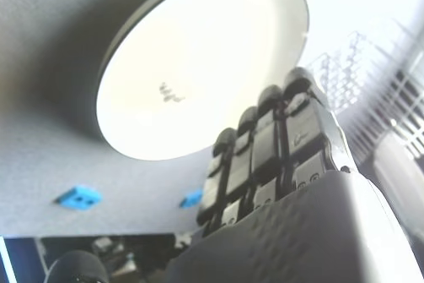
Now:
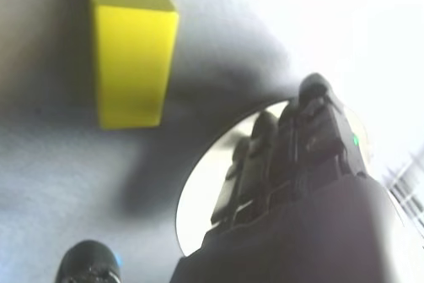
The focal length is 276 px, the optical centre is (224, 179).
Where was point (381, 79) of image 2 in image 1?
out of view
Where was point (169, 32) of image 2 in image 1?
out of view
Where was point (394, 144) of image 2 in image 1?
[379, 19]
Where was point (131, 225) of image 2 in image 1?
[89, 148]
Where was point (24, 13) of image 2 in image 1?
out of view
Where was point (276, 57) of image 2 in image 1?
out of view
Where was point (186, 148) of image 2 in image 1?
[105, 26]
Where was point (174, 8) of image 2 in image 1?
out of view
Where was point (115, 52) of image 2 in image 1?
out of view
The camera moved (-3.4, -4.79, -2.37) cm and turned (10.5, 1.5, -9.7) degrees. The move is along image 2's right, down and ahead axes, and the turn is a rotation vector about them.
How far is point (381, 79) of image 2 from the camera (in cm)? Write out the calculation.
In image 1: out of view, so can't triangulate
Estimated depth ≈ 23.5 cm
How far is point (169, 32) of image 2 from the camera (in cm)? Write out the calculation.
In image 1: out of view, so can't triangulate
Estimated depth ≈ 10.6 cm
